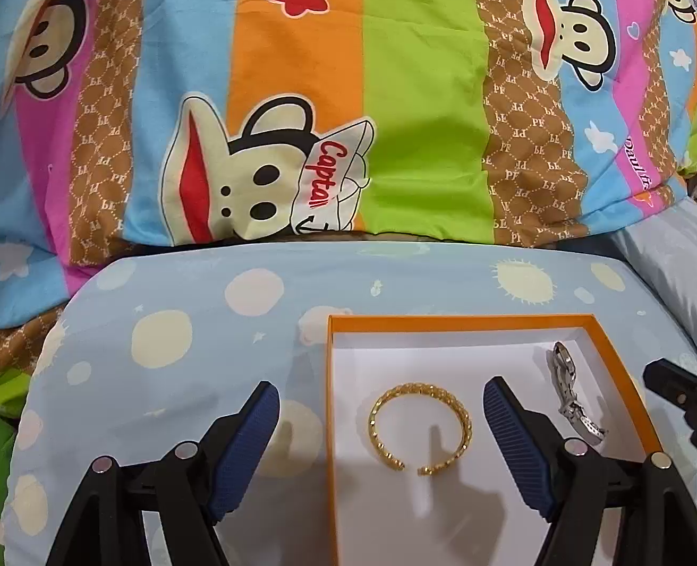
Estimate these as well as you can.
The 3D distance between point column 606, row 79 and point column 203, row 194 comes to 59.0 centimeters.
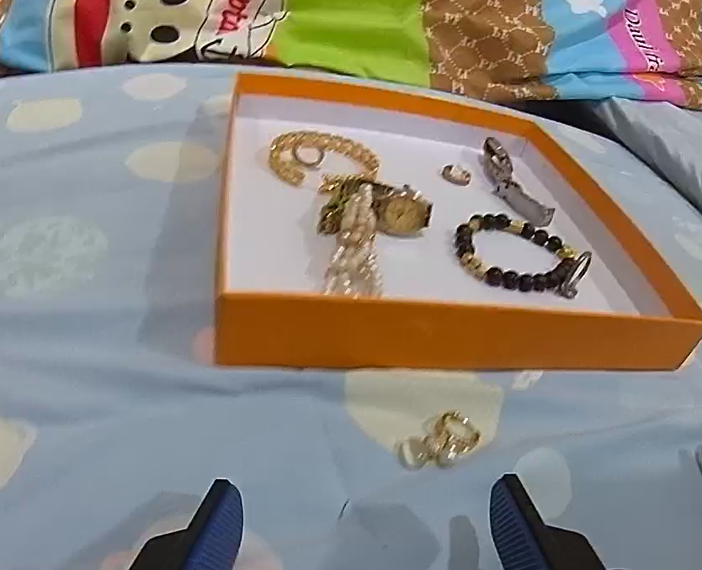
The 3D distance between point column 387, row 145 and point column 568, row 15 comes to 36.4 centimeters.
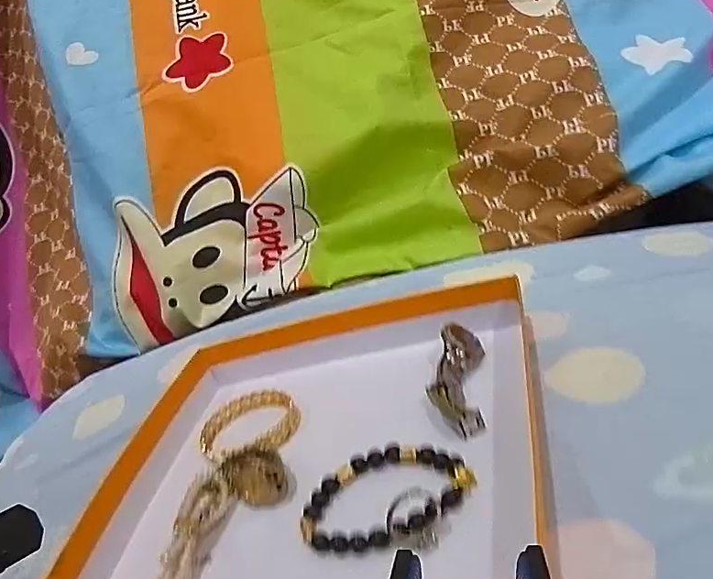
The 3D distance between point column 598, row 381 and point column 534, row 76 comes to 33.4 centimeters.
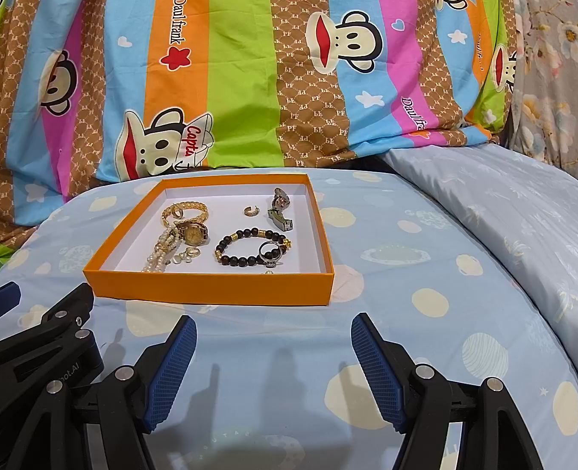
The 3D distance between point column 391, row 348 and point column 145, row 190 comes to 42.3 centimeters.
